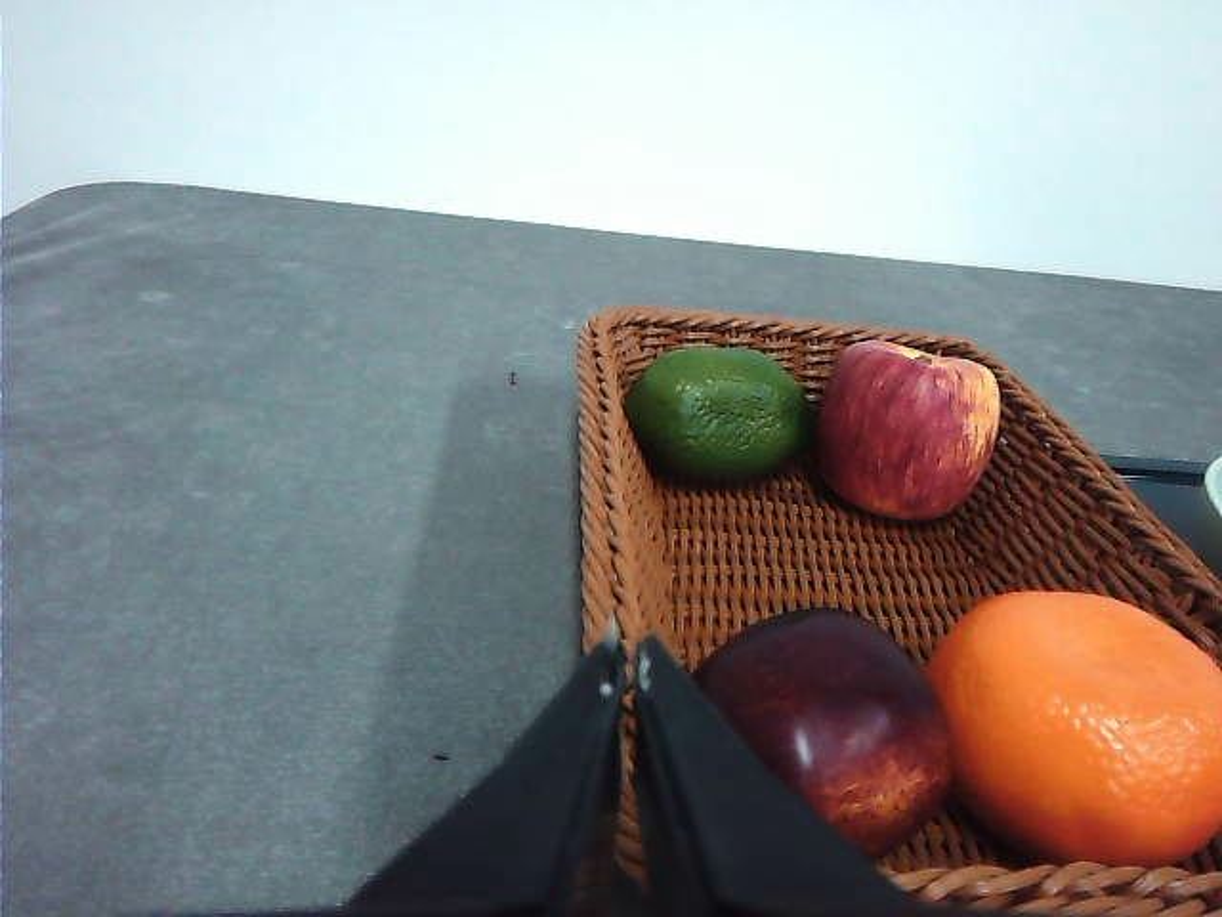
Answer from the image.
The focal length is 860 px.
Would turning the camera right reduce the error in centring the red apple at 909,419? yes
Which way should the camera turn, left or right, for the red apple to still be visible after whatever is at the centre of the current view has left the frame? right
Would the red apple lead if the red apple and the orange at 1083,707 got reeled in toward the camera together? no
